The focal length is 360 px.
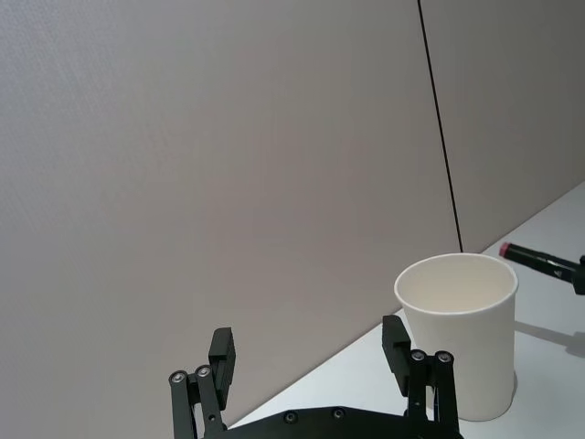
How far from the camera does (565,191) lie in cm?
59.8

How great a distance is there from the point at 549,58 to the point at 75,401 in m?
0.716

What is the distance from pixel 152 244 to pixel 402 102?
306 mm

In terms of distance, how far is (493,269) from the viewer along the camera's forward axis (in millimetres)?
280

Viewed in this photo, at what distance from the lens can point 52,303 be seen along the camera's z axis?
0.879ft

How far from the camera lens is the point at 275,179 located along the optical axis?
1.132 feet

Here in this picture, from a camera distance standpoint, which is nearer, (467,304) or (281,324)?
(467,304)

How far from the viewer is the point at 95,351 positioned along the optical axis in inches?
11.26

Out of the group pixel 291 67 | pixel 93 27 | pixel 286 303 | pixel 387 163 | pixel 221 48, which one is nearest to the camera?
pixel 93 27

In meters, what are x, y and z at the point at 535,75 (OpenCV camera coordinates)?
(0.352, -0.203, 0.520)

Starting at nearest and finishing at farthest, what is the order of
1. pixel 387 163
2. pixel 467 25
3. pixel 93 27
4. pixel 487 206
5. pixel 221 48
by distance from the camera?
1. pixel 93 27
2. pixel 221 48
3. pixel 387 163
4. pixel 467 25
5. pixel 487 206

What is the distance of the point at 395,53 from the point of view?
397 mm

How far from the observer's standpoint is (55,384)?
27.5 centimetres

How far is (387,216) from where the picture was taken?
418 millimetres

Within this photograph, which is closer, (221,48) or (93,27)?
(93,27)

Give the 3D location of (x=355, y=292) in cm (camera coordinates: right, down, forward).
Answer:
(6.9, 8.8, 41.0)

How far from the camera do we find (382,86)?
39.3 cm

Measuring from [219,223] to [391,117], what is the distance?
227 millimetres

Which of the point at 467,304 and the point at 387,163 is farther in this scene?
the point at 387,163

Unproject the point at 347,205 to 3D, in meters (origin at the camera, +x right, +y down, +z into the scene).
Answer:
(0.058, -0.010, 0.390)

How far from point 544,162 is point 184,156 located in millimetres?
548

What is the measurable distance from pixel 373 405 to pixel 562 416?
0.145 metres

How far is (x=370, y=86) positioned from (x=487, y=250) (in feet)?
0.986
